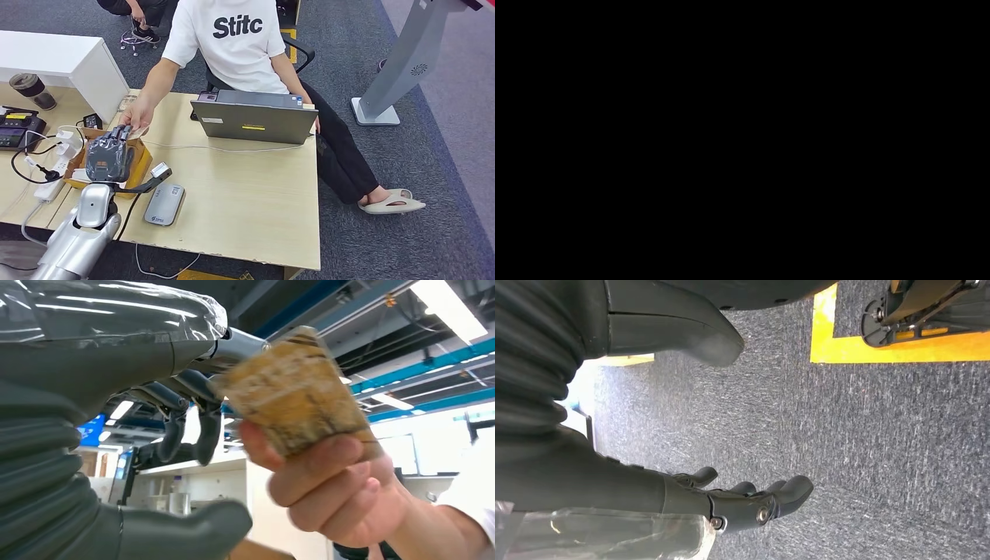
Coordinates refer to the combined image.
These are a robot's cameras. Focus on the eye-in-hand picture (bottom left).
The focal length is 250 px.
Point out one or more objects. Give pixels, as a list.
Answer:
- card (293, 391)

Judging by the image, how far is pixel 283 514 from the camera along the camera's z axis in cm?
43.7

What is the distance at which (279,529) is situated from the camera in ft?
1.399
